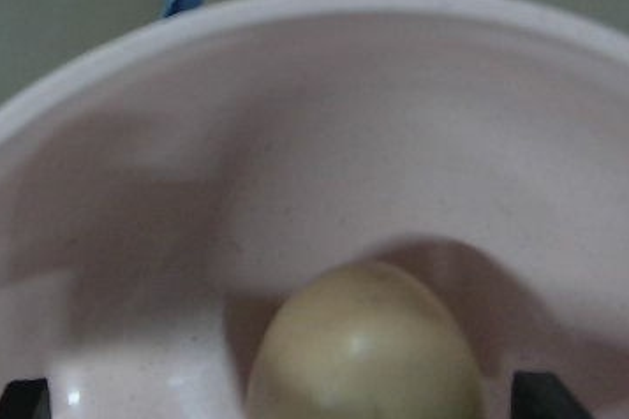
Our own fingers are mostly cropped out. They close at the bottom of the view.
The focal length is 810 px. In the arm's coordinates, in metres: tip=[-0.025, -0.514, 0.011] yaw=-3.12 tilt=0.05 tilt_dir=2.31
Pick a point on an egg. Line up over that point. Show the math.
Egg: at (362, 389)
Spot straight below the gripper: (275, 404)
Gap right in the image: about 0.012 m
Gap up in the image: about 0.015 m
Image right, in the arm's axes = (cos(yaw), sin(yaw)) = (cos(-3.12), sin(-3.12)) = (-1.000, -0.022)
Image up, in the arm's axes = (-sin(yaw), cos(yaw)) = (0.022, -1.000)
Move = gap right * image right + gap up * image up = 0.012 * (-1.000, -0.022) + 0.015 * (0.022, -1.000) = (-0.012, -0.015) m
New position = tip + move = (-0.025, -0.514) + (-0.012, -0.015) = (-0.037, -0.529) m
Length of the move = sqrt((-0.012)^2 + (-0.015)^2) = 0.019 m
Lined up to begin with (within 0.02 m)? 0.019 < 0.02, so yes
